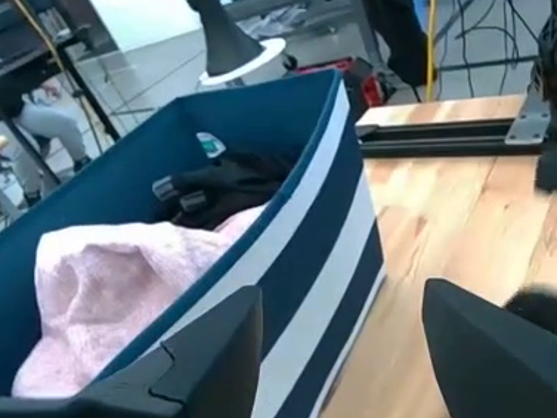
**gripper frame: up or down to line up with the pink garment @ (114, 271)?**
Down

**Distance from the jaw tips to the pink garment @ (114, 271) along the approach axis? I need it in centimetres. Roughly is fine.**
22 cm

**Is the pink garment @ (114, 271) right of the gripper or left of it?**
Left

